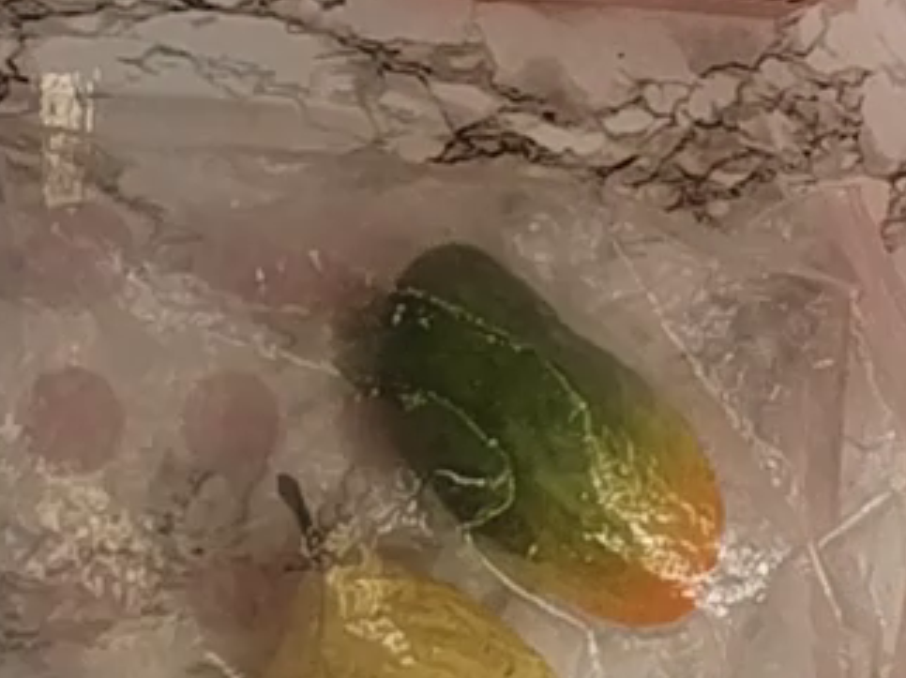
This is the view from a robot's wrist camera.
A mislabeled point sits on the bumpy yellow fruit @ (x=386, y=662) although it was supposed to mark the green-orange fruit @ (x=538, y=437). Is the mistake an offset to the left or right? Left.
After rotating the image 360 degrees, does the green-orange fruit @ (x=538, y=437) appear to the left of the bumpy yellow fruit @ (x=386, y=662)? No.
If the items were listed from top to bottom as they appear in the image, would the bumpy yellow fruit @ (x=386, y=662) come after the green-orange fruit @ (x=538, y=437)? Yes.
